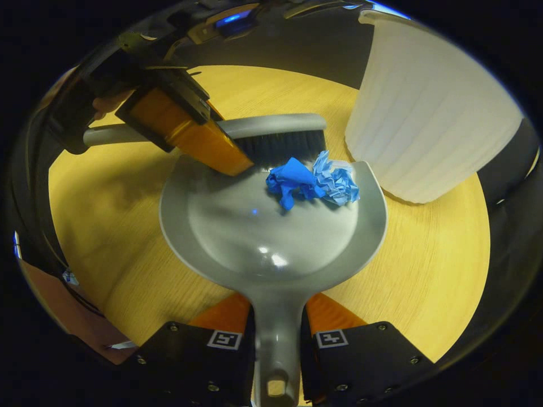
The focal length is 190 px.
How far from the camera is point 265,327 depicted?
0.084 meters

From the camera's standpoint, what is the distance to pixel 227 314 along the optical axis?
9.2cm

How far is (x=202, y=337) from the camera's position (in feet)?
0.197

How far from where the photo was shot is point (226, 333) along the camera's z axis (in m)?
0.067

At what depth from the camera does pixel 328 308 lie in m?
0.096

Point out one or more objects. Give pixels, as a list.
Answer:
- garbage bin (427, 124)
- broom (275, 138)
- dustpan (275, 237)

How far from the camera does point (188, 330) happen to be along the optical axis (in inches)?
2.51
